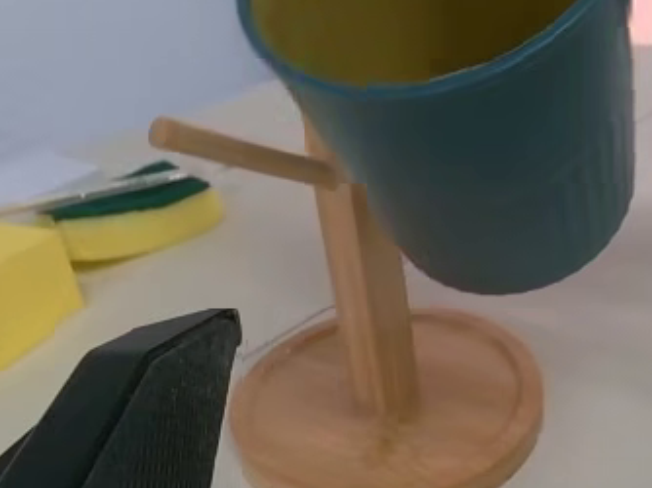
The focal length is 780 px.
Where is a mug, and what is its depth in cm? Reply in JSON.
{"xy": [514, 53], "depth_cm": 13.0}
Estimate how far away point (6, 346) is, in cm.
38.1
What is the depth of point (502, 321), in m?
0.368
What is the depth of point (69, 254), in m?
0.450
